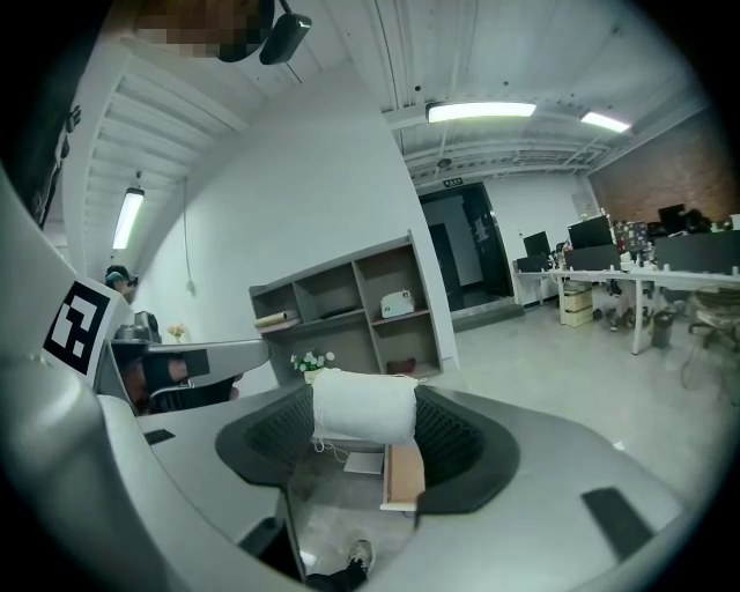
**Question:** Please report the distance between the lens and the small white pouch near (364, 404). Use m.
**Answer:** 0.091 m

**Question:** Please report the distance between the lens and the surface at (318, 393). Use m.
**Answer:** 0.096 m

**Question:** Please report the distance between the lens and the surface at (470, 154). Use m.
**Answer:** 1.824 m

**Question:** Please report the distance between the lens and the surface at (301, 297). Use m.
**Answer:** 0.786 m

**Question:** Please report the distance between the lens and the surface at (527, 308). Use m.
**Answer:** 2.566 m

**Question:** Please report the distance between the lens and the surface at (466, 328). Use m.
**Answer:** 2.792 m

